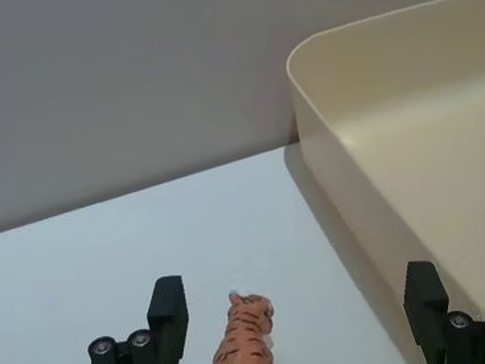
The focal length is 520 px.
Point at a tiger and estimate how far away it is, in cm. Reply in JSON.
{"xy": [243, 352], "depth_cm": 20.0}
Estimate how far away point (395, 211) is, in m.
0.219
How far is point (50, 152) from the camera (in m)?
0.334
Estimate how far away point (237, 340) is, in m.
0.205
